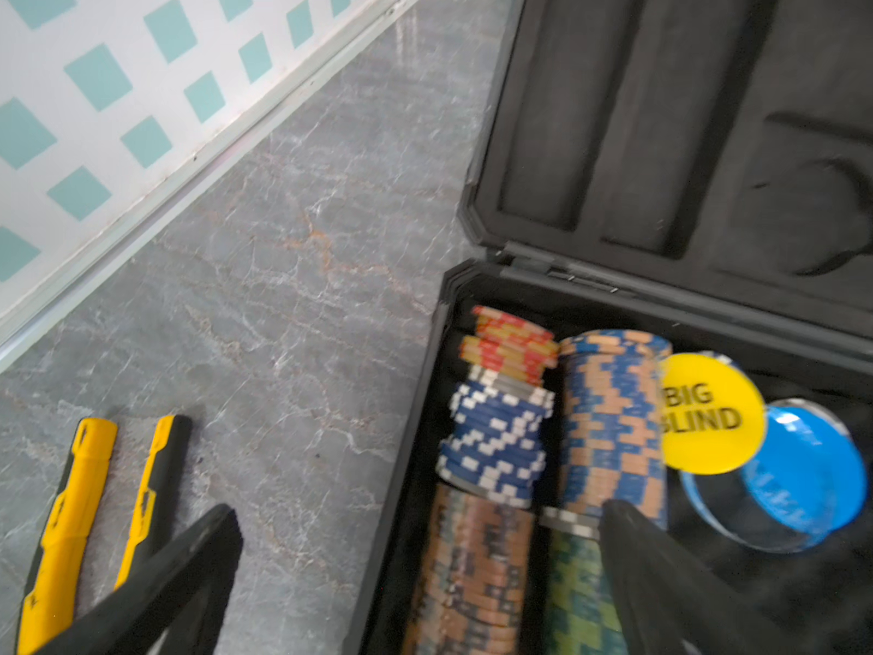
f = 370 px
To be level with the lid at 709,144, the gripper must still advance 12.7 centimetres.
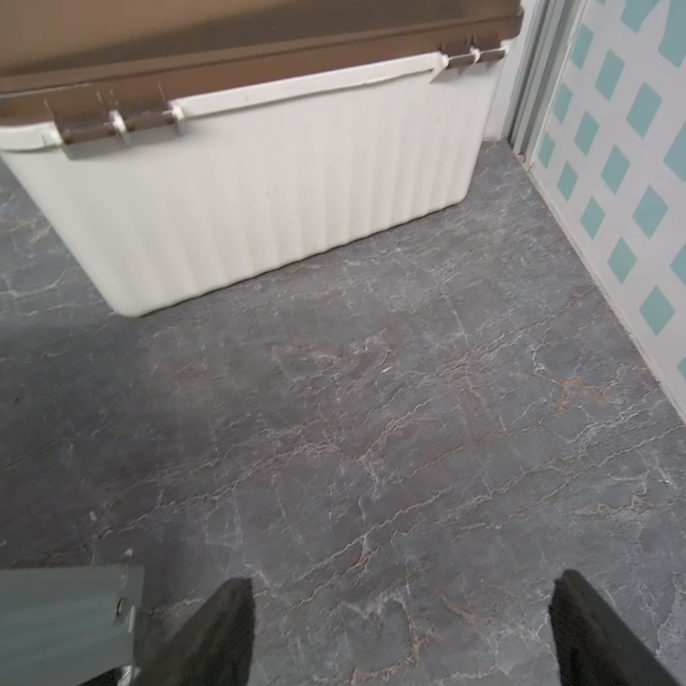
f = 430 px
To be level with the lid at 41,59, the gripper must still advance 16.4 centimetres.
